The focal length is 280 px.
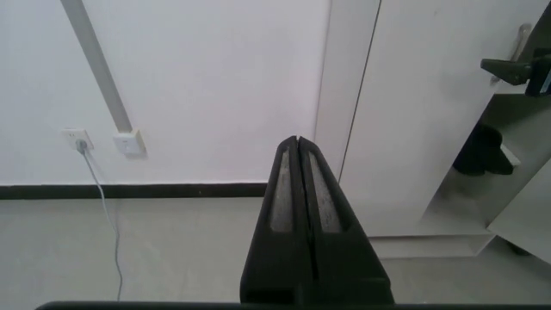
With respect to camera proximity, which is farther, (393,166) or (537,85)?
(393,166)

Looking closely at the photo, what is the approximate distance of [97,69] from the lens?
0.54 meters

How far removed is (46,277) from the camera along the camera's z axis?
646 millimetres

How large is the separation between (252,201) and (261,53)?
40.9 cm

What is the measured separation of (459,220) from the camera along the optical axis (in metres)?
0.65

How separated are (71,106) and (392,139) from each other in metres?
0.65

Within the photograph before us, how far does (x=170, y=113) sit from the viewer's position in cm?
62.5

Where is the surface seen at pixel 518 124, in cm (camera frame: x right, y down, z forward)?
(48.9, -6.7, 54.7)

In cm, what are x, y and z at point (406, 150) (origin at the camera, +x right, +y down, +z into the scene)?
(21.5, -1.3, 44.8)

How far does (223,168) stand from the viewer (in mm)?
738

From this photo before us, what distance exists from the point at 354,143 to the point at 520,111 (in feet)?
1.28

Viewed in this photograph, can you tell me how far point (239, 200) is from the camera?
0.79m

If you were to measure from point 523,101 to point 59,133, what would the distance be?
998mm

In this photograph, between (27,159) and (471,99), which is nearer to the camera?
(471,99)

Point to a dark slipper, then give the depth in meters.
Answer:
[483,151], 0.543 meters

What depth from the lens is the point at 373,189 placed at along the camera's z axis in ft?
1.68

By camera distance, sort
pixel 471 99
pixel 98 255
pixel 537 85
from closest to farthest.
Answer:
1. pixel 537 85
2. pixel 471 99
3. pixel 98 255

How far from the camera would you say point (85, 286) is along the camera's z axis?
635 mm
